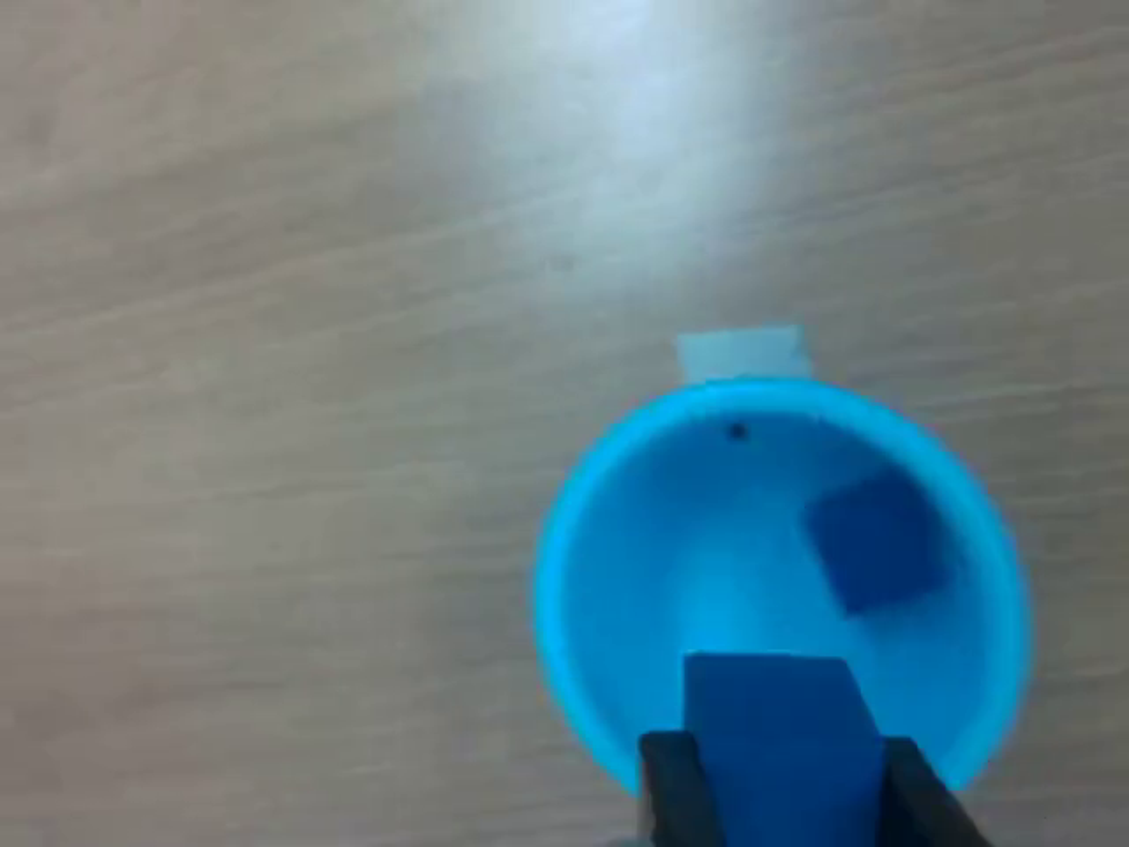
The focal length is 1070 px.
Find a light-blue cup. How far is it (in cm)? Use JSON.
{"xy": [680, 551], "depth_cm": 29.3}
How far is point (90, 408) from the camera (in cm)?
34.5
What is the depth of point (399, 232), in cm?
31.3
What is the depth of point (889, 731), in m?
0.250
